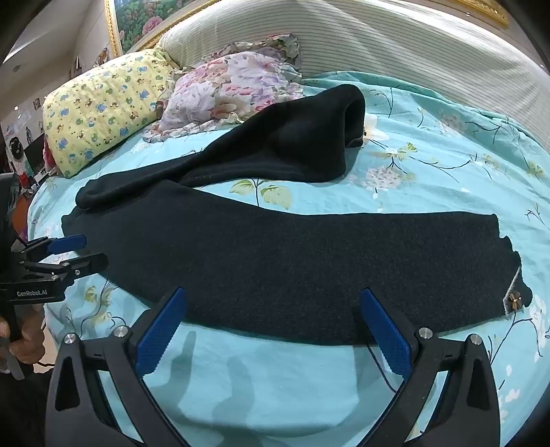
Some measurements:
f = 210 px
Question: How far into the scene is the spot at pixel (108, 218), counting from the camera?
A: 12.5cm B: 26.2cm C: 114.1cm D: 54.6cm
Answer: B

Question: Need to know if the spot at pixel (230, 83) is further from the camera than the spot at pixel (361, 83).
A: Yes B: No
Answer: A

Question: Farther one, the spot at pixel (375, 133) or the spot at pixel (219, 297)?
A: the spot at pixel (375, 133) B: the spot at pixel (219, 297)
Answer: A

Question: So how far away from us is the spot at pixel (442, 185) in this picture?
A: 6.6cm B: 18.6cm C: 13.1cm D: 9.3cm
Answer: B

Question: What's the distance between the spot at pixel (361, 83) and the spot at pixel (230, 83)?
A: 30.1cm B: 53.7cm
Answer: A

